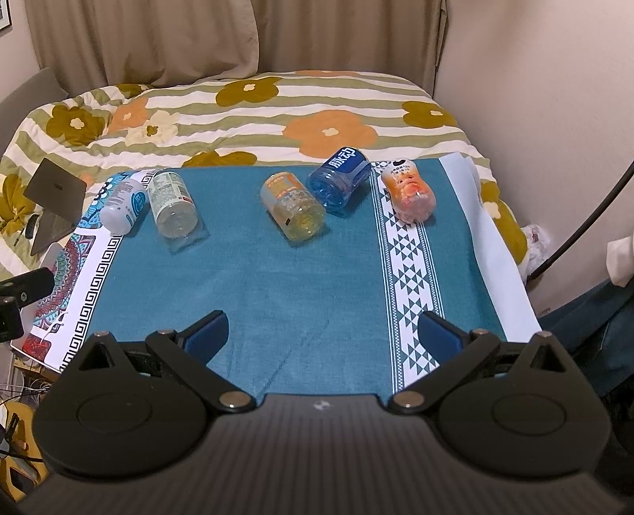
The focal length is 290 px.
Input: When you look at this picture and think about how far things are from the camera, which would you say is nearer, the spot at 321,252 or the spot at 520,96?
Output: The spot at 321,252
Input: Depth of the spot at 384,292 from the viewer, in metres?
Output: 0.349 m
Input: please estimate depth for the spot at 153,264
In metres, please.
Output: 0.370 m
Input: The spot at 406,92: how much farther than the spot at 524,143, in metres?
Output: 0.378 m
